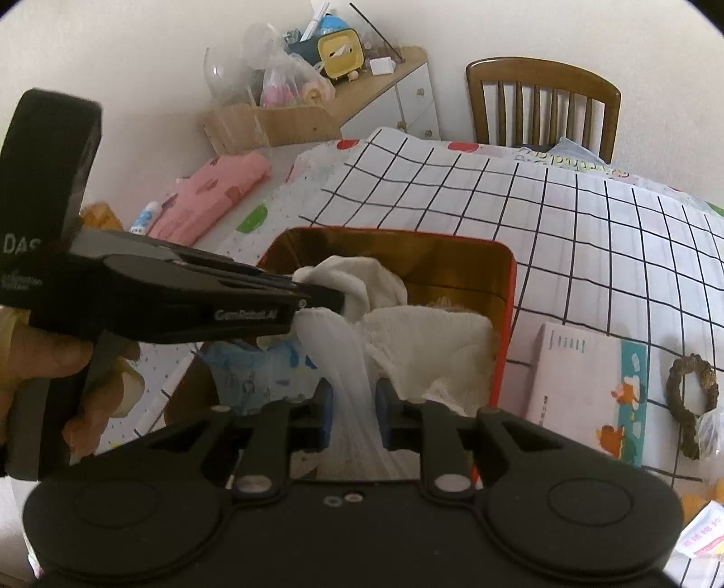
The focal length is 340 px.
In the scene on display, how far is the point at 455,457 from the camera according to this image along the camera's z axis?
0.215 ft

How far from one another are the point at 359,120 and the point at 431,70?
531mm

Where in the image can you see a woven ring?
(690, 394)

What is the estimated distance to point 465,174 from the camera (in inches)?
14.17

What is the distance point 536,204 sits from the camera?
302 millimetres

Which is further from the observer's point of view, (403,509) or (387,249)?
(387,249)

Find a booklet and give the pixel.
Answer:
(583, 388)

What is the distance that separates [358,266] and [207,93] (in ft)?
2.328

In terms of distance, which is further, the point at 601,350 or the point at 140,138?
the point at 140,138

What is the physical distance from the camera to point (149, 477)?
0.168 ft

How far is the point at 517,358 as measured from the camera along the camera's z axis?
0.213 metres

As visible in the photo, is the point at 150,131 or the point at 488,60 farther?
the point at 488,60

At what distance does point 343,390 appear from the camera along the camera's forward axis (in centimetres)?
13.7

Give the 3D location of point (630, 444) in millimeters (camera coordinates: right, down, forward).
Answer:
(158, 78, 133)

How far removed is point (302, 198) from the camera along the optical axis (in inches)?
16.39

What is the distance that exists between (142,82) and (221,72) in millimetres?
177

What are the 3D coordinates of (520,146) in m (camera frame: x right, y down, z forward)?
(0.480, -0.471, 0.814)

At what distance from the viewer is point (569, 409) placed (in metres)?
0.160

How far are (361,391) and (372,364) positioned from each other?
0.59 inches
